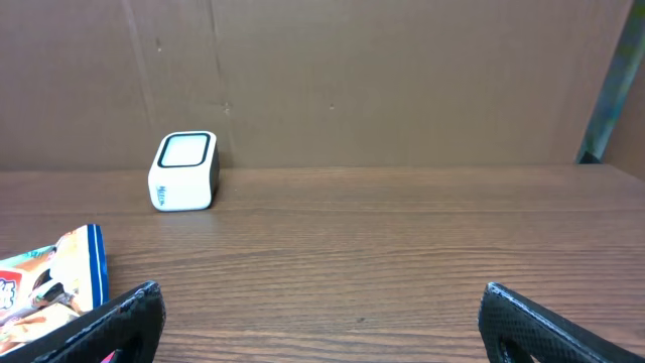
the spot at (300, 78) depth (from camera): 0.576 m
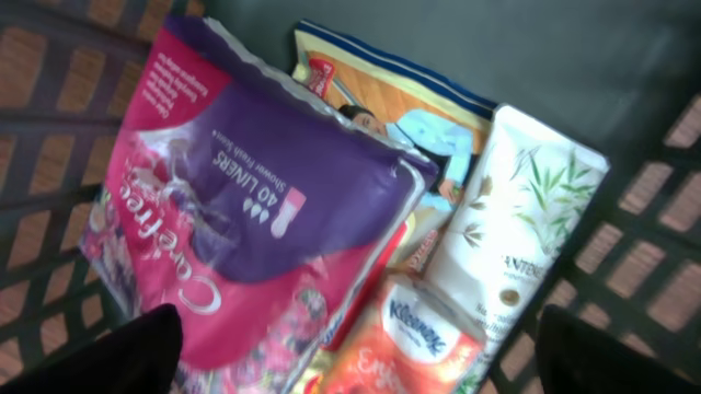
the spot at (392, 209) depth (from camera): 0.109 m
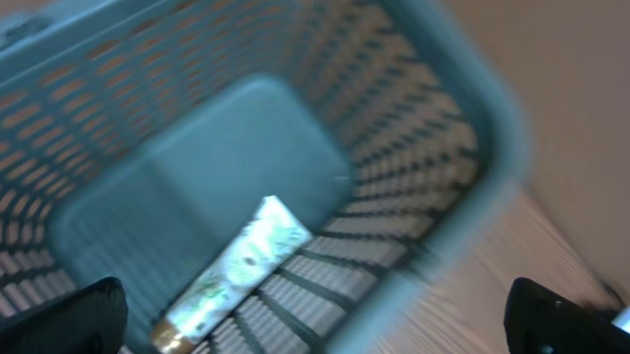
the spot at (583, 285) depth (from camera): 0.651 m
